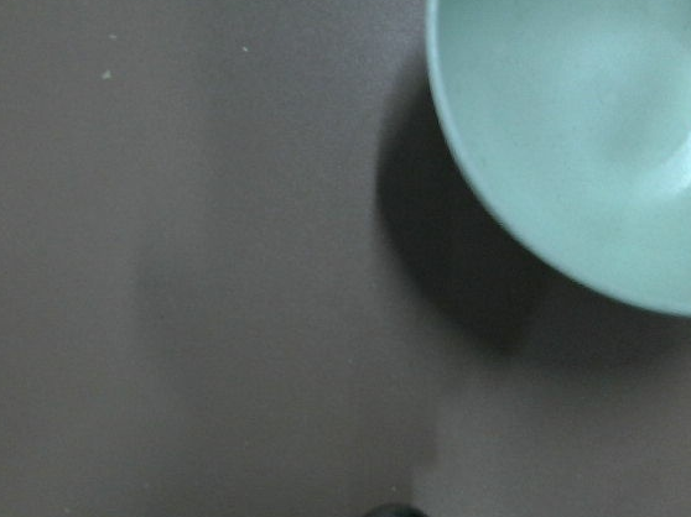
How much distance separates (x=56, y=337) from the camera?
0.626 ft

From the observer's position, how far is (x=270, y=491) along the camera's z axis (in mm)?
188

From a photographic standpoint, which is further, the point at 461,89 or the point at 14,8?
the point at 14,8

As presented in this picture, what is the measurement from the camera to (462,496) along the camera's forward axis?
0.188 meters

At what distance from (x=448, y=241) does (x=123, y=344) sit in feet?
0.373

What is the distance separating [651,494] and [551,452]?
0.036 meters

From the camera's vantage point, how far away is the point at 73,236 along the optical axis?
0.191 metres

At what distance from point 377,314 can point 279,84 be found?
0.272ft

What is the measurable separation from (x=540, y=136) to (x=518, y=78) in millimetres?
19

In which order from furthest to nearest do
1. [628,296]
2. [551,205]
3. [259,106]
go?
[259,106] → [551,205] → [628,296]

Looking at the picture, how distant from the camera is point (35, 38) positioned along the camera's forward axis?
0.192 metres

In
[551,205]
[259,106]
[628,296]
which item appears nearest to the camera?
[628,296]

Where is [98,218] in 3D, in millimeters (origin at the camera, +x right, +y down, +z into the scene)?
(-82, -13, 191)

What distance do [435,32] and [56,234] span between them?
0.454 feet

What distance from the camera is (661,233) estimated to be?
0.171 m

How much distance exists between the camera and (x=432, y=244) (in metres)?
0.189

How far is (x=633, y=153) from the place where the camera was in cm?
18.2

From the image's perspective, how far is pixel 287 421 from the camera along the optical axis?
18.9 centimetres

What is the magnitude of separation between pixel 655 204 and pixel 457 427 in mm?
94

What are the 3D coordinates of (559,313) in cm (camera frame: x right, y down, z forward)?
(7.0, 1.8, 18.9)

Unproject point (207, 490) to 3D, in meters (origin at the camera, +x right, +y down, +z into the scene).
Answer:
(-0.046, 0.077, 0.189)

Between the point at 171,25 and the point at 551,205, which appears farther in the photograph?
the point at 171,25

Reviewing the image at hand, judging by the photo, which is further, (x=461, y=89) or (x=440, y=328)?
(x=440, y=328)
